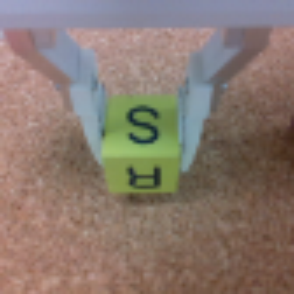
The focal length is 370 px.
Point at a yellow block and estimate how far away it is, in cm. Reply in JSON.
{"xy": [141, 152], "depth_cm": 16.8}
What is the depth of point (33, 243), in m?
0.18
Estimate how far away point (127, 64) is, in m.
0.26
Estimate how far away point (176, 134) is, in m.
0.17
